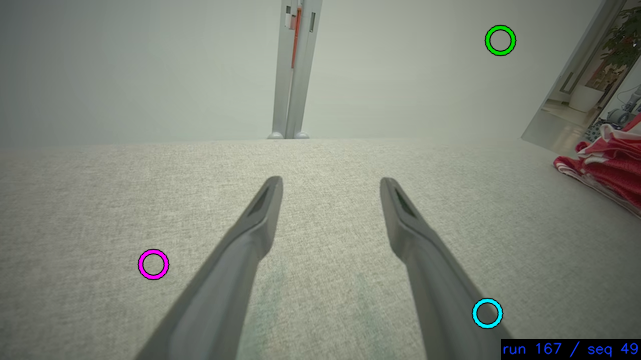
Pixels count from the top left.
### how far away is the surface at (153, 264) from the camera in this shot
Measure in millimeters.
122 mm

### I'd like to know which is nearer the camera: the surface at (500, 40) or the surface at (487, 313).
the surface at (487, 313)

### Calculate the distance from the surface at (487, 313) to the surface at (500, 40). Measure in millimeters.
891 mm

